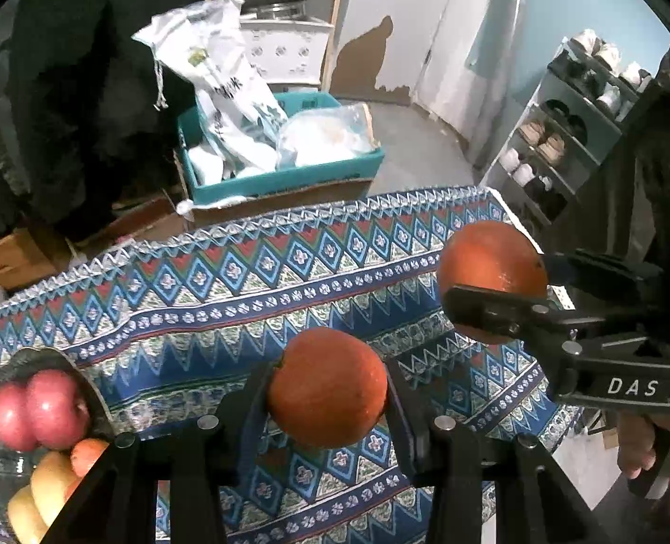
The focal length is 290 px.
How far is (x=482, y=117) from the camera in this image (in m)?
1.205

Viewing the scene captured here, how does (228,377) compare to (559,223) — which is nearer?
(228,377)

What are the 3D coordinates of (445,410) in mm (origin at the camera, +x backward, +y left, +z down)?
(-265, -118, 143)

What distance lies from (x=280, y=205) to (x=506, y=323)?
43.1cm

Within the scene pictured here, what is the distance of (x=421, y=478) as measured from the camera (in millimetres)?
63

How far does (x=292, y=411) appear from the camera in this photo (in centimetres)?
8.8

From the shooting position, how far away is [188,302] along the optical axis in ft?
0.841

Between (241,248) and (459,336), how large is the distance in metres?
0.273

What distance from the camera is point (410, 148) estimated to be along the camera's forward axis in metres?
1.303

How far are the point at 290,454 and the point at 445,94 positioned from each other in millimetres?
1905

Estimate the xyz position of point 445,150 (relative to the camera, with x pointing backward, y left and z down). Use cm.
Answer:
(-139.7, -59.9, -66.6)

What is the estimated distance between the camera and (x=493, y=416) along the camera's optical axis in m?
0.260

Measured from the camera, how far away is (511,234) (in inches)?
5.13

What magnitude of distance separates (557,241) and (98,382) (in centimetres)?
115.2

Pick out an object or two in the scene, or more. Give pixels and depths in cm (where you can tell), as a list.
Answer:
- shoe rack (557, 153)
- large orange (491, 262): 12.2 cm
- small orange fruit (88, 453)
- glass fruit plate (94, 399)
- patterned tablecloth (213, 304): 26.3 cm
- teal box (278, 173): 42.5 cm

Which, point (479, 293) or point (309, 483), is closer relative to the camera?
point (479, 293)

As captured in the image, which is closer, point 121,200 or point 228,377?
point 228,377

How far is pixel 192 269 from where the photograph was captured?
10.67 inches
